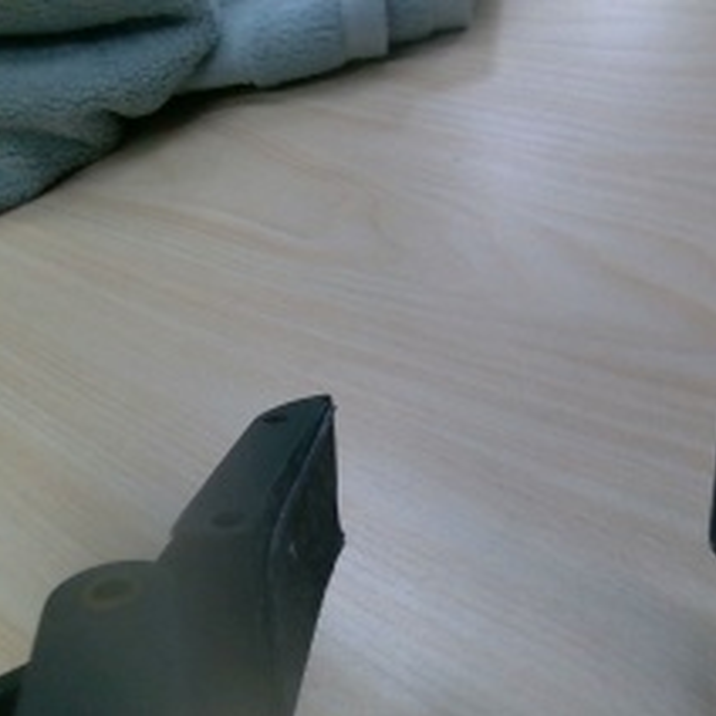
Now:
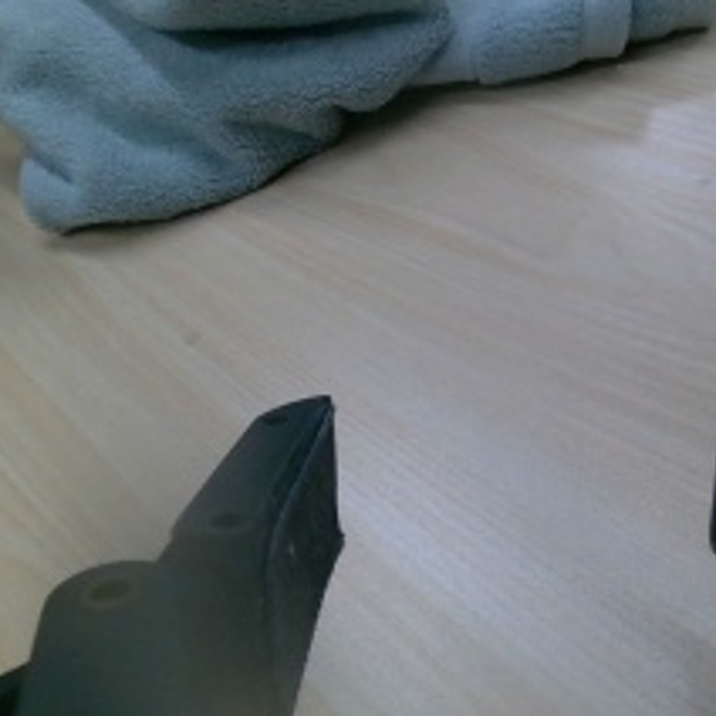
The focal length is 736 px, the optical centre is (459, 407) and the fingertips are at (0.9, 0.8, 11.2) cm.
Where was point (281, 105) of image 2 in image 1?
[44, 109]
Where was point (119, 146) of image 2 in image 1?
out of view
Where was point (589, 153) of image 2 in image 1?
[356, 143]
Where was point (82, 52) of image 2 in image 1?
out of view
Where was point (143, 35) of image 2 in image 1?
out of view
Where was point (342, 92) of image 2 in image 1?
[109, 96]
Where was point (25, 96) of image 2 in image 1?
out of view
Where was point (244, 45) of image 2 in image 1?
[0, 52]
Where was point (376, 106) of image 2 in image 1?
[150, 110]
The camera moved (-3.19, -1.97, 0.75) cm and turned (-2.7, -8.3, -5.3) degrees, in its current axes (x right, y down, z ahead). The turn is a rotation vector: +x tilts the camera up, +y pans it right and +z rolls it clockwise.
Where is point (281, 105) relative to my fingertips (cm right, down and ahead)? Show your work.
Same point in image 1: (44, 109)
Lens distortion: small
Corrected for the turn = (44, 109) rotated by (2.7, 8.3, 5.3) degrees = (196, 58)
Parallax in x = 196 - 281 = -85 px
Pixels from centre = 196 - 459 = -263 px
Depth = (focal length × move right - pixels from centre × move ahead) / parallax = (736 × (-3.19) - (-263) × 0.75) / (-85) = (-2347.84 - (-197.25)) / (-85) = -2150.59 / (-85) = 25.3 cm
Right of the camera = (x - centre x) × depth / focal length = (281 - 459) × 25.3 / 736 = -6.1 cm
Down from the camera = (y - centre y) × depth / focal length = (105 - 407) × 25.3 / 736 = -10.4 cm
From the fingertips = (right, down, depth) - fingertips = (-6.1, -10.4, 25.3) - (0.9, 0.8, 11.2) = (-7.0, -11.2, 14.1) cm
Is that point where the fingertips would close? no
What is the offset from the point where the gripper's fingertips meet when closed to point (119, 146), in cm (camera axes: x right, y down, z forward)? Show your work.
Same point in image 1: out of view, so can't triangulate
Depth ≈ 26.1 cm
Right of the camera = (x - centre x) × depth / focal length = (119 - 459) × 26.1 / 736 = -12.1 cm
Down from the camera = (y - centre y) × depth / focal length = (146 - 407) × 26.1 / 736 = -9.3 cm
From the fingertips = (right, down, depth) - fingertips = (-12.1, -9.3, 26.1) - (0.9, 0.8, 11.2) = (-13.0, -10.1, 14.9) cm
Is that point where the fingertips would close? no
